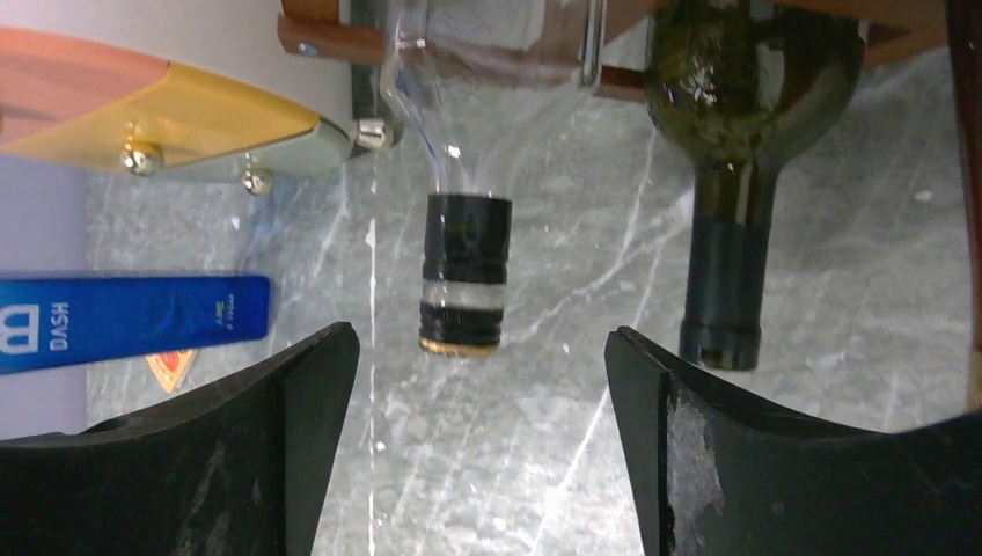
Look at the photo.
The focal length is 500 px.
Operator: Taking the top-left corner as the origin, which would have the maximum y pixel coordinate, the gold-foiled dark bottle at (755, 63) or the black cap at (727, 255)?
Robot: the black cap
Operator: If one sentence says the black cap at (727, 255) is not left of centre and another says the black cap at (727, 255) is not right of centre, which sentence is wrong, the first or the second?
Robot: the second
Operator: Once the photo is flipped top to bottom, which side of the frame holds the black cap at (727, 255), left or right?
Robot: right
